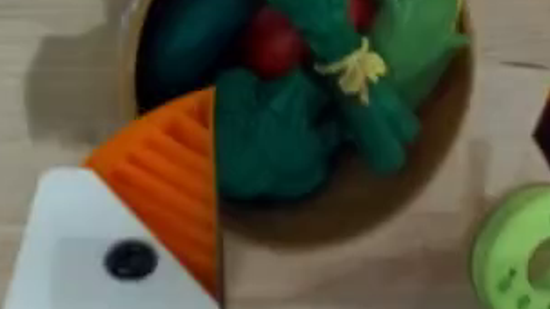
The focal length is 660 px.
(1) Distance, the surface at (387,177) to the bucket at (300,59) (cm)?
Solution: 6.3 cm
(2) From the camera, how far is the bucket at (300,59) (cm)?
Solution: 27.1 cm
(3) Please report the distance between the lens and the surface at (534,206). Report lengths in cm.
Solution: 39.6 cm
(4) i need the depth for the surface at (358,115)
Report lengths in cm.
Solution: 26.7 cm
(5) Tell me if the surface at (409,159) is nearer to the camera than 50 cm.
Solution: yes
